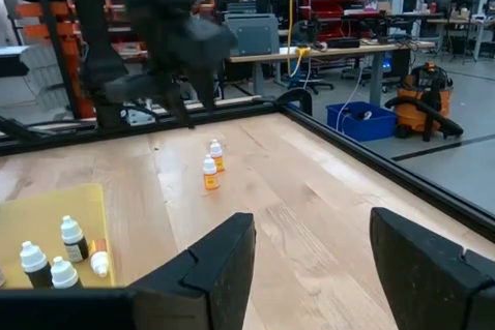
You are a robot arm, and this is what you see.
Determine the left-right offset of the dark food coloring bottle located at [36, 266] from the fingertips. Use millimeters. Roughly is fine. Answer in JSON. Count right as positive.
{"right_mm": -224}
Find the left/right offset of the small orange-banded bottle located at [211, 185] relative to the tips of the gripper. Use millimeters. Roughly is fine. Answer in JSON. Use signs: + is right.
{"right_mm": -107}
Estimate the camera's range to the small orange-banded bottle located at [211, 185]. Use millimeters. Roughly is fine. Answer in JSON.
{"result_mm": 467}
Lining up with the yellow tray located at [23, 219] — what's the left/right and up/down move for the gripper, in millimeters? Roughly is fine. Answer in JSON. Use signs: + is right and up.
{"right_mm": -261, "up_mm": -109}
